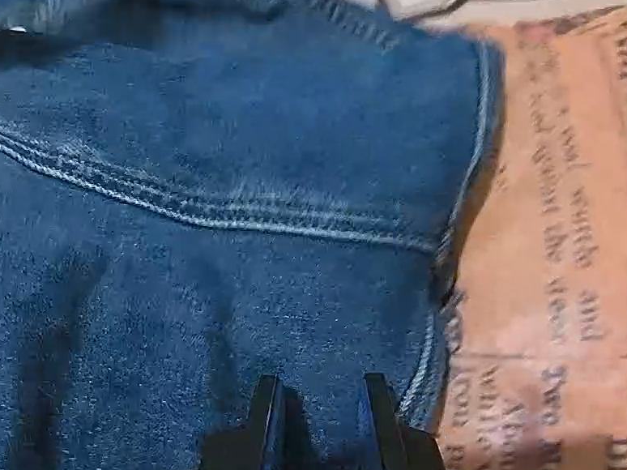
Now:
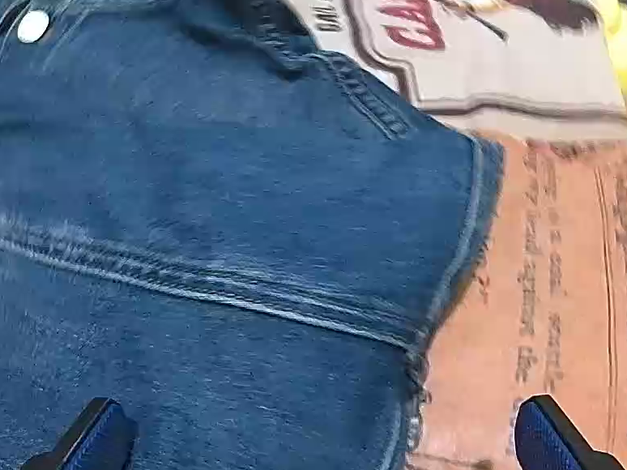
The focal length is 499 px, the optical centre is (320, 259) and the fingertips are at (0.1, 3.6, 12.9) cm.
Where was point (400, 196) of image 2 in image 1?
[400, 106]
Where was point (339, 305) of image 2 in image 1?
[360, 215]
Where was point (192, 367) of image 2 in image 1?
[221, 297]
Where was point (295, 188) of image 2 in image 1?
[296, 114]
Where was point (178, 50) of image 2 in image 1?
[156, 23]
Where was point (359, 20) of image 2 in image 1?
out of view
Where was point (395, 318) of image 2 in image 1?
[418, 222]
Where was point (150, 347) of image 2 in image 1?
[179, 279]
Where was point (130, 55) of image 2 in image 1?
[111, 42]
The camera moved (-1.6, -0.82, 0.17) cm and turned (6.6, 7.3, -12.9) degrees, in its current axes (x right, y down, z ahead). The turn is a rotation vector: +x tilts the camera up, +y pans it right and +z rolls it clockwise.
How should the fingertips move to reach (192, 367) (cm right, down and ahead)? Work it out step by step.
Same point in image 1: (221, 297)
Lens distortion: small
Corrected for the turn = (221, 297) rotated by (-6.6, -7.3, 12.9) degrees = (138, 326)
Shift in x = 138 - 192 = -54 px
Pixels from centre = 138 - 320 = -182 px
Depth = (focal length × move right - pixels from centre × move ahead) / shift = (499 × (-1.6) - (-182) × 0.17) / (-54) = (-798.4 - (-30.94)) / (-54) = -767.46 / (-54) = 14.2 cm
Right of the camera ≈ -3.8 cm
Down from the camera ≈ 3.2 cm
From the fingertips = (right, down, depth) - fingertips = (-3.8, 3.2, 14.2) - (0.1, 3.6, 12.9) = (-3.9, -0.4, 1.3) cm
If I closed now, would that point be between the fingertips? maybe
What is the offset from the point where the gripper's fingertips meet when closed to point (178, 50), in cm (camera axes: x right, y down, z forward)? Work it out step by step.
Same point in image 1: (156, 23)
Lens distortion: significant, but it mostly cancels in the depth
Corrected for the turn = (156, 23) rotated by (-6.6, -7.3, 12.9) degrees = (145, 44)
Shift in x = 145 - 178 = -33 px
Pixels from centre = 145 - 320 = -175 px
Depth = (focal length × move right - pixels from centre × move ahead) / shift = (499 × (-1.6) - (-175) × 0.17) / (-33) = (-798.4 - (-29.75)) / (-33) = -768.65 / (-33) = 23.3 cm
Right of the camera ≈ -7.3 cm
Down from the camera ≈ -10.7 cm
From the fingertips = (right, down, depth) - fingertips = (-7.3, -10.7, 23.3) - (0.1, 3.6, 12.9) = (-7.4, -14.3, 10.4) cm
If I closed now, would that point be between the fingertips? no
